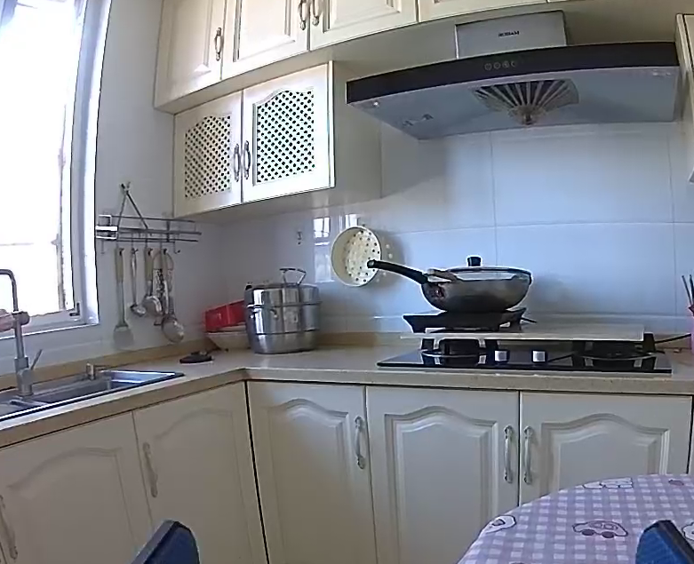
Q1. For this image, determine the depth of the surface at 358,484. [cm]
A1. Approx. 143.9 cm.

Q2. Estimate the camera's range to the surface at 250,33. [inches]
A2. Approx. 71.3 in.

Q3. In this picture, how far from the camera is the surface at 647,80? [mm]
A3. Approx. 1199 mm.

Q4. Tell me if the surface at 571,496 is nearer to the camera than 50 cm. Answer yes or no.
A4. No.

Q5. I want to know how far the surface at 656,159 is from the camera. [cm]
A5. Approx. 154.4 cm.

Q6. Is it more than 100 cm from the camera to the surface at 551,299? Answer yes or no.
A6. Yes.

